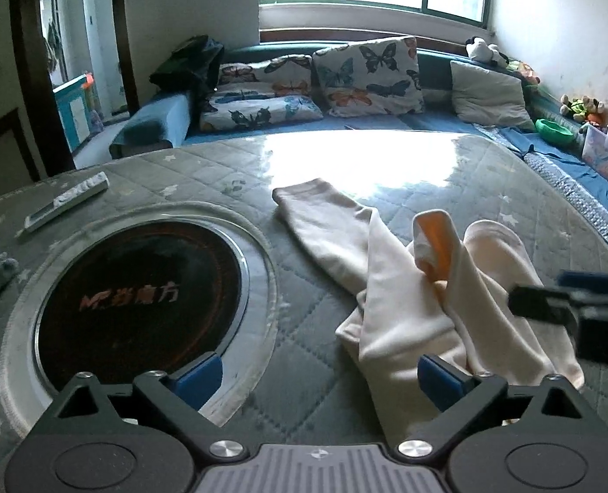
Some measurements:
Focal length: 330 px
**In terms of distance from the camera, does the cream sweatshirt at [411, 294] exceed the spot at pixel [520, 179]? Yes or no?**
No

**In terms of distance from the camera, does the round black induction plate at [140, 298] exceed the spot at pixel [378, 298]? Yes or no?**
Yes

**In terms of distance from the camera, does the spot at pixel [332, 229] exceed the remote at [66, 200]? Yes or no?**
No

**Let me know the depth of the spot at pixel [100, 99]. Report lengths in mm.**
I'd estimate 2942 mm.

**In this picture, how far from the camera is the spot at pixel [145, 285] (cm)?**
Somewhere near 28.1 cm.

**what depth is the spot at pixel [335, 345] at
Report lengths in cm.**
Roughly 22.5 cm from the viewpoint.

